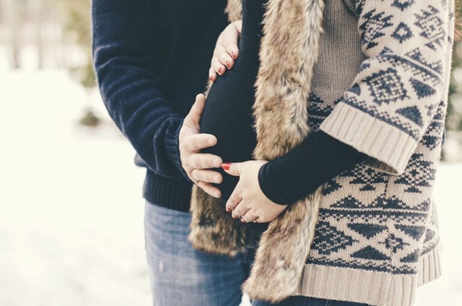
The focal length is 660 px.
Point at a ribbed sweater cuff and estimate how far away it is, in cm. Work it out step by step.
Location: (370, 138)
Edges: (329, 115), (408, 159)
Apparent size = sqrt((408 - 329)^2 + (159 - 115)^2) = 90 px
Real size ≈ 16.0 cm
Depth = focal length * real size / apparent size = 660 * 16.0 / 90 = 117.3 cm
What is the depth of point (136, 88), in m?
1.568
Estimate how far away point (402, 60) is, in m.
1.153
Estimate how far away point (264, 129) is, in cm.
128.3
